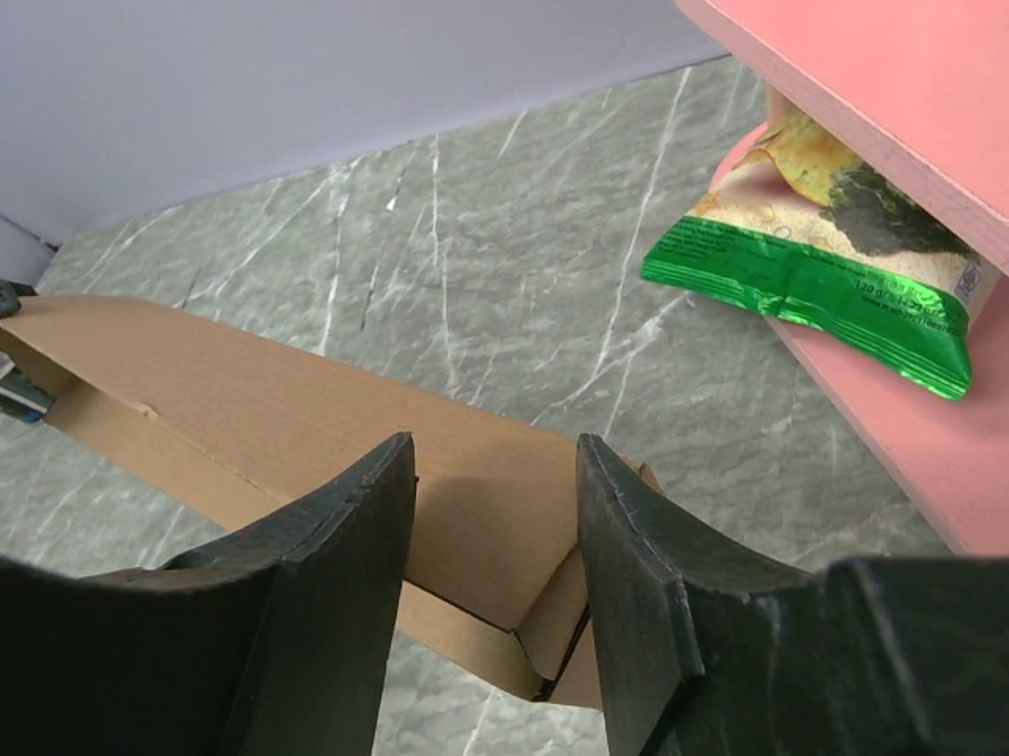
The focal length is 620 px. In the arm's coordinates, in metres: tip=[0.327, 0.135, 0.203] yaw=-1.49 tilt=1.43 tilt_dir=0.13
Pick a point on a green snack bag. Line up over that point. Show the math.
Green snack bag: pixel (804, 237)
Where the gripper would land: (512, 470)
Error right in the picture ≈ 0.104 m
Error up in the picture ≈ 0.144 m
Picture right, in the arm's axes = (cos(yaw), sin(yaw)) = (cos(-1.49), sin(-1.49)) = (0.081, -0.997)
Picture up, in the arm's axes = (-sin(yaw), cos(yaw)) = (0.997, 0.081)
Move = error right * picture right + error up * picture up = 0.104 * (0.081, -0.997) + 0.144 * (0.997, 0.081) = (0.152, -0.092) m
New position = tip + move = (0.327, 0.135) + (0.152, -0.092) = (0.479, 0.043) m
Length of the move = sqrt(0.152^2 + (-0.092)^2) = 0.178 m
Already lined up (within 0.02 m)? 0.178 >= 0.02, so no
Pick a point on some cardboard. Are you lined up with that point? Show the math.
Cardboard: pixel (237, 421)
Where the gripper would land: (512, 470)
Error right in the picture ≈ -0.084 m
Error up in the picture ≈ 0.024 m
Picture right, in the arm's axes = (cos(yaw), sin(yaw)) = (cos(-1.49), sin(-1.49)) = (0.081, -0.997)
Picture up, in the arm's axes = (-sin(yaw), cos(yaw)) = (0.997, 0.081)
Move = error right * picture right + error up * picture up = -0.084 * (0.081, -0.997) + 0.024 * (0.997, 0.081) = (0.017, 0.086) m
New position = tip + move = (0.327, 0.135) + (0.017, 0.086) = (0.344, 0.221) m
Length of the move = sqrt(0.017^2 + 0.086^2) = 0.088 m
Lined up (within 0.02 m)? 0.088 >= 0.02, so no
